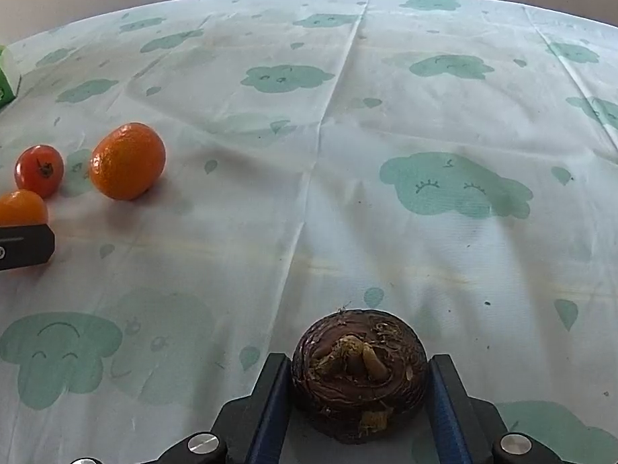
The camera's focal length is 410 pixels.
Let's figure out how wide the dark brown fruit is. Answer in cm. 4 cm
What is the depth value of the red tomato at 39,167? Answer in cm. 18 cm
